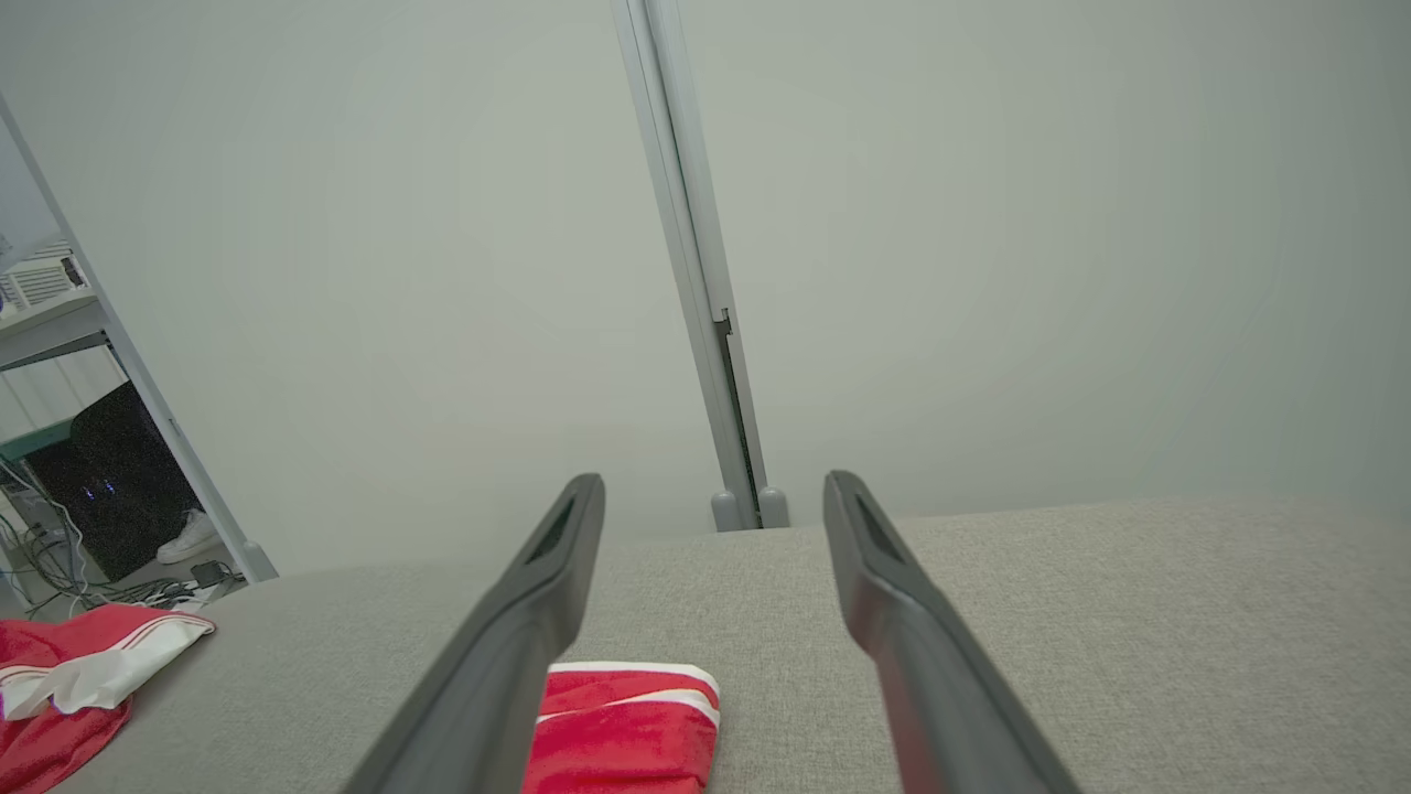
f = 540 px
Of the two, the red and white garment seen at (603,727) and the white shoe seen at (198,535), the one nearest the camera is the red and white garment.
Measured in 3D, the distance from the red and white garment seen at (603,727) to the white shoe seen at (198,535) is 217.5 cm.
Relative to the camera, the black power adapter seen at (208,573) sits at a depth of 138.5 cm.
